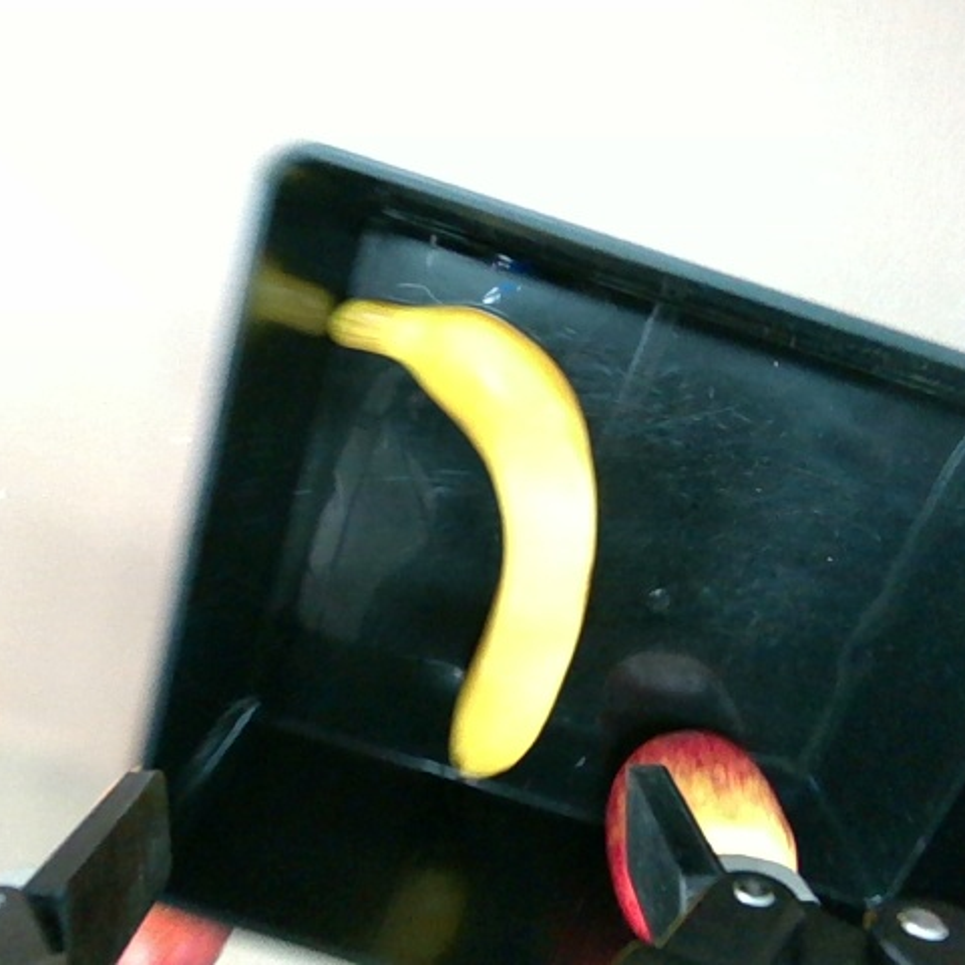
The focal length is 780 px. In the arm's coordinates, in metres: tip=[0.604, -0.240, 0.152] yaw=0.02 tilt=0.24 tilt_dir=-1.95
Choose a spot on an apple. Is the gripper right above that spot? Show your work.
Apple: at (716, 795)
Spot straight below the gripper: (460, 527)
Offset right in the picture ≈ 0.096 m
Offset up in the picture ≈ -0.085 m
Picture right, in the arm's axes = (cos(yaw), sin(yaw)) = (cos(0.02), sin(0.02)) = (1.000, 0.020)
Picture up, in the arm's axes = (-sin(yaw), cos(yaw)) = (-0.020, 1.000)
Move = offset right · picture right + offset up · picture up = 0.096 · (1.000, 0.020) + (-0.085) · (-0.020, 1.000) = (0.098, -0.083) m
Goal = tip + move = (0.604, -0.240) + (0.098, -0.083) = (0.702, -0.323) m
Length of the move = √(0.098² + (-0.083)²) = 0.128 m
Lined up (within 0.02 m)? 0.128 ≥ 0.02, so no
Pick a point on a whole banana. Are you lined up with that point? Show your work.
Whole banana: at (521, 553)
Spot straight below the gripper: (460, 527)
Offset right in the picture ≈ 0.025 m
Offset up in the picture ≈ 0.004 m
Picture right, in the arm's axes = (cos(yaw), sin(yaw)) = (cos(0.02), sin(0.02)) = (1.000, 0.020)
Picture up, in the arm's axes = (-sin(yaw), cos(yaw)) = (-0.020, 1.000)
Move = offset right · picture right + offset up · picture up = 0.025 · (1.000, 0.020) + 0.004 · (-0.020, 1.000) = (0.025, 0.005) m
Goal = tip + move = (0.604, -0.240) + (0.025, 0.005) = (0.629, -0.235) m
Length of the move = √(0.025² + 0.005²) = 0.025 m
Lined up (within 0.02 m)? 0.025 ≥ 0.02, so no
